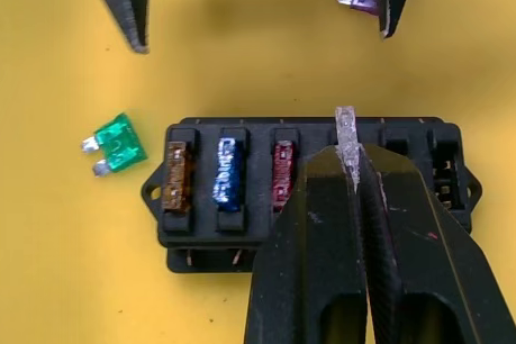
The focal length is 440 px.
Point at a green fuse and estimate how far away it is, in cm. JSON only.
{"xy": [117, 139], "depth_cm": 14.7}
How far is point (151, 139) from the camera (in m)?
0.150
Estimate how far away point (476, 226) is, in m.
0.145
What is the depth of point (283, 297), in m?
0.059
